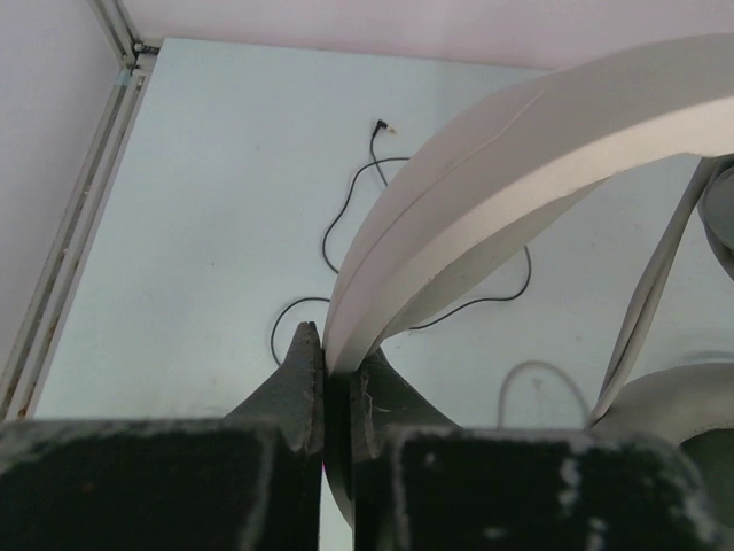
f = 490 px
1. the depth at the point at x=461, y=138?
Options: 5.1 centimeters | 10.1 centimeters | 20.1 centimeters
10.1 centimeters
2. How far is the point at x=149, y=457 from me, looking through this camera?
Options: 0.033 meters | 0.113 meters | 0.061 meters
0.033 meters
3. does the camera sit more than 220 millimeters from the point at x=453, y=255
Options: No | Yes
No
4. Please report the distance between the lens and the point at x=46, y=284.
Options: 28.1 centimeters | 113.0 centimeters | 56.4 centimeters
56.4 centimeters
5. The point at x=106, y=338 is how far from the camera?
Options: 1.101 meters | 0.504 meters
0.504 meters
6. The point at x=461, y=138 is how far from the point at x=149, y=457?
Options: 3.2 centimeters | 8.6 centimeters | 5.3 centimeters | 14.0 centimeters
8.6 centimeters
